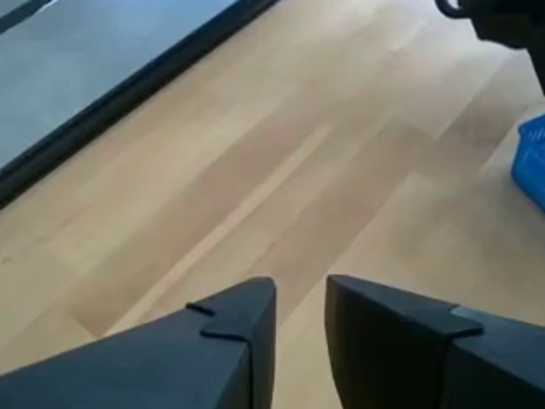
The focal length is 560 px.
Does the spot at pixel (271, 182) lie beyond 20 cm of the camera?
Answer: Yes
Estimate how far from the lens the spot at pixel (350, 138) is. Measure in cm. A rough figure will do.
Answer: I'd say 53 cm.
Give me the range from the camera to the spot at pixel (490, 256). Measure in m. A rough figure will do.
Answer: Estimated at 0.47 m.
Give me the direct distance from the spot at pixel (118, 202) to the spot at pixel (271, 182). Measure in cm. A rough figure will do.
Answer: Around 13 cm, point to point.
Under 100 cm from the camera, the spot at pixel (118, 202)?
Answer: Yes
